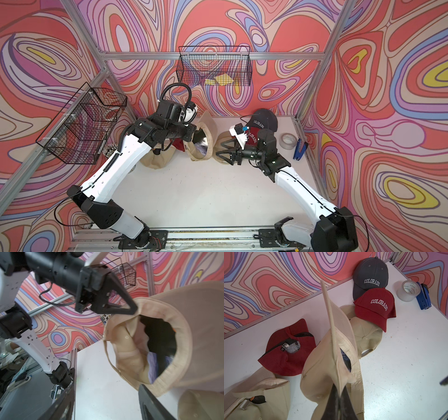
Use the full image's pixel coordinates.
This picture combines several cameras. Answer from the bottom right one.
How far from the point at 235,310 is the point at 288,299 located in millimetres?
211

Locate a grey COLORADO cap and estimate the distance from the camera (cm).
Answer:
(370, 276), 45.4 cm

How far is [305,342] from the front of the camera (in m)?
0.379

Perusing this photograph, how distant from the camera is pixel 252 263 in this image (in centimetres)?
32.0

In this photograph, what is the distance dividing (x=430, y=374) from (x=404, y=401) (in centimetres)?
16.3

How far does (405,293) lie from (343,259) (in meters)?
0.361

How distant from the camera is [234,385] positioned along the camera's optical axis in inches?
15.04

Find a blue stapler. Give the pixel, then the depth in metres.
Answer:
(423, 295), 0.482 metres

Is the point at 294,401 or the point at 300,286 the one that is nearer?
the point at 294,401

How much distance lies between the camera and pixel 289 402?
32.7 centimetres

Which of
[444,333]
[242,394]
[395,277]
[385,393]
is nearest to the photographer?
[242,394]

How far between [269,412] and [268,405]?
0.073 feet

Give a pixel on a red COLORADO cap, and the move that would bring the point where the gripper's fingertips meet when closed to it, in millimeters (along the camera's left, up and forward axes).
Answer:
[375, 308], offset (-165, 157, 302)

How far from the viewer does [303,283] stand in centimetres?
47.0

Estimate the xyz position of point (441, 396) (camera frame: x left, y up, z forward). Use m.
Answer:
(-0.417, -0.226, 0.366)

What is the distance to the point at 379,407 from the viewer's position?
357mm

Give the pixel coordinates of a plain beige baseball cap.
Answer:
[319,368]

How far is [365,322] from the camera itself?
354mm

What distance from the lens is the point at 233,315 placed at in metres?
0.413

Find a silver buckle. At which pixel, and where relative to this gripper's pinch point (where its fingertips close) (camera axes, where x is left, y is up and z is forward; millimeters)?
(284, 345), offset (205, 13, 284)

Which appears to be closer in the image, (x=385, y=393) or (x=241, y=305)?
(x=385, y=393)

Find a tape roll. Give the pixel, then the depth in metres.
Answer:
(406, 291), 0.492 metres

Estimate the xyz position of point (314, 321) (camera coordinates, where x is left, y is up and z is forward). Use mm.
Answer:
(106, 69, 471)
